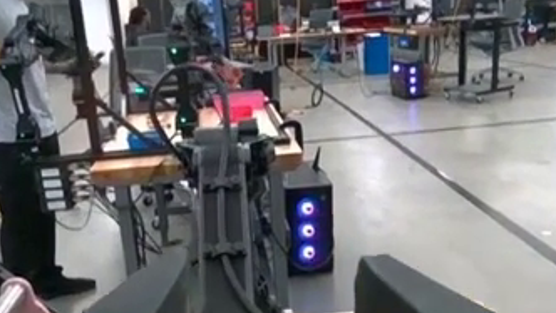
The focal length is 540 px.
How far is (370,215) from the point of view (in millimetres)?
3593

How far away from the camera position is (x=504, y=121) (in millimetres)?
5628

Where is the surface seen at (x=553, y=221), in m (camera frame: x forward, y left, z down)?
(3.354, -1.615, 0.390)

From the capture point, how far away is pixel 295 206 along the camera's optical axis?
2722 millimetres

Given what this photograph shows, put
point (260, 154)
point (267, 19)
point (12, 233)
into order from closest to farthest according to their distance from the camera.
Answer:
point (260, 154), point (12, 233), point (267, 19)

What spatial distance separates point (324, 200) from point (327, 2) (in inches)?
155.72

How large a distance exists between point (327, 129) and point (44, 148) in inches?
157.14

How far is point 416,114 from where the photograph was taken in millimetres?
6158

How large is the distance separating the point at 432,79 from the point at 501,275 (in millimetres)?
4378

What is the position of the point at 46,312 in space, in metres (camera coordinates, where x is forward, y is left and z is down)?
(0.603, 0.270, 0.181)

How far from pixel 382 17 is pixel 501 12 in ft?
3.974

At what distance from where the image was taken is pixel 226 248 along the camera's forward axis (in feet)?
1.361

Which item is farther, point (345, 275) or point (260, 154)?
point (345, 275)

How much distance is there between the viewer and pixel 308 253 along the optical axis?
9.203ft

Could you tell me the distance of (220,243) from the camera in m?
0.419

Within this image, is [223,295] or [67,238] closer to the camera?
[223,295]

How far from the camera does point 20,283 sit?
1.907 feet

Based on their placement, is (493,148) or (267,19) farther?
(267,19)

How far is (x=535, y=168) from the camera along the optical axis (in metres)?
4.280

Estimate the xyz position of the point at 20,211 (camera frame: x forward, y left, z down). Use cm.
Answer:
(211.6, 104.6, 22.4)

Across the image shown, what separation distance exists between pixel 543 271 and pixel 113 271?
2.185 m

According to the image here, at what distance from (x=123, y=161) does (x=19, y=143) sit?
420 mm

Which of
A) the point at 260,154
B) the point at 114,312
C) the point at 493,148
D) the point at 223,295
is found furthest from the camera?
the point at 493,148
